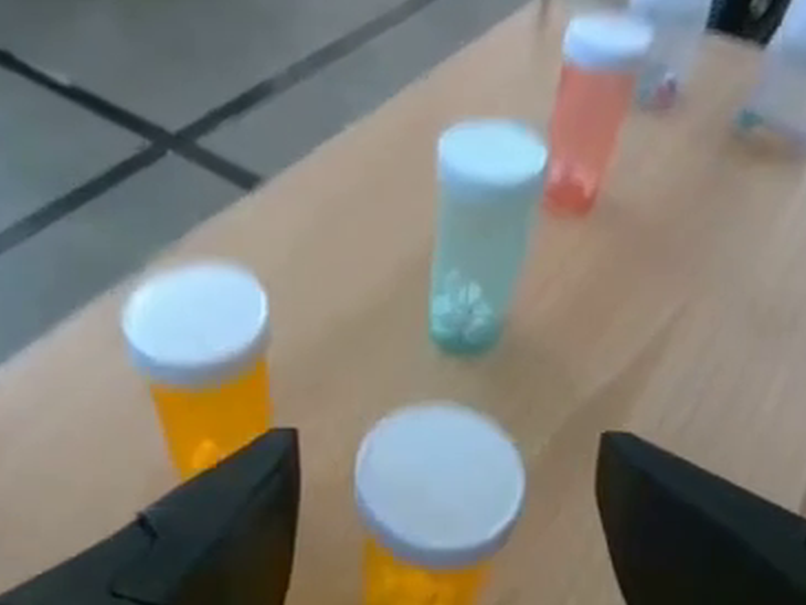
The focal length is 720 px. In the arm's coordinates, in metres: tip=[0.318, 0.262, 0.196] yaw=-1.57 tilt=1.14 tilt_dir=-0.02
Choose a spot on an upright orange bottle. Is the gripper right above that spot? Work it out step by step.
Upright orange bottle: at (429, 533)
Going straight down, the gripper lands at: (462, 478)
Gap right in the image ≈ -0.005 m
Gap up in the image ≈ -0.009 m
Image right, in the arm's axes = (cos(yaw), sin(yaw)) = (cos(-1.57), sin(-1.57)) = (0.001, -1.000)
Image up, in the arm's axes = (-sin(yaw), cos(yaw)) = (1.000, 0.001)
Move = gap right · image right + gap up · image up = -0.005 · (0.001, -1.000) + (-0.009) · (1.000, 0.001) = (-0.009, 0.005) m
New position = tip + move = (0.318, 0.262) + (-0.009, 0.005) = (0.309, 0.267) m
Length of the move = √((-0.009)² + 0.005²) = 0.010 m
Lined up (within 0.02 m)? 0.010 < 0.02, so yes
